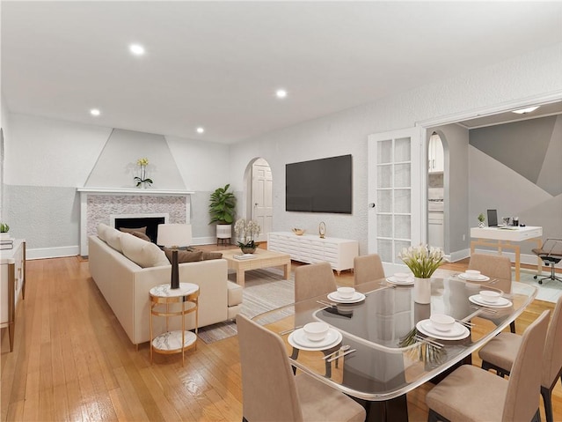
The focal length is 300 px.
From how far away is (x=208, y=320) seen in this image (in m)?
2.75

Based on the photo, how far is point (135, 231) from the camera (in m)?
4.75

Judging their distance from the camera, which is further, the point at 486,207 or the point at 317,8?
the point at 486,207

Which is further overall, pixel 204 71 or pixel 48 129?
pixel 48 129

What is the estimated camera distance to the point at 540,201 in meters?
5.58

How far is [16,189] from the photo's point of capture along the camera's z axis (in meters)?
5.73

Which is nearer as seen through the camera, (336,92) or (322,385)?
(322,385)

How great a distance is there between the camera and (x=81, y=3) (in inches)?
98.4

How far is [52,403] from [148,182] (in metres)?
5.88

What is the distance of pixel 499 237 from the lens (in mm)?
4523

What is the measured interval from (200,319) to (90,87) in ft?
12.2

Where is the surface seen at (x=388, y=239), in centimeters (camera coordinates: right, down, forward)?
(164, 43, 466)

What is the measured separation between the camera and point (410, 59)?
345cm

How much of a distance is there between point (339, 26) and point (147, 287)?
9.28ft

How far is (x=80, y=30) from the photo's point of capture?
2878 mm

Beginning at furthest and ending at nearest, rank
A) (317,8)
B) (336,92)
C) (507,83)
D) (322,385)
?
(336,92)
(507,83)
(317,8)
(322,385)

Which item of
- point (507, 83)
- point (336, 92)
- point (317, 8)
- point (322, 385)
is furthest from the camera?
point (336, 92)

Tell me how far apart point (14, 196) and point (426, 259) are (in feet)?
23.2

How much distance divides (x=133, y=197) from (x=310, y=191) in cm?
402

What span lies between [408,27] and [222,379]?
3327 millimetres

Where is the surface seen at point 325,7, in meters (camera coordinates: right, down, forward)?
(0.37, -1.69, 2.53)

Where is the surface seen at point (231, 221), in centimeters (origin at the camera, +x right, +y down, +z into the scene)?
(-131, 28, 806)

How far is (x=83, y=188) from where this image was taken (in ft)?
20.2
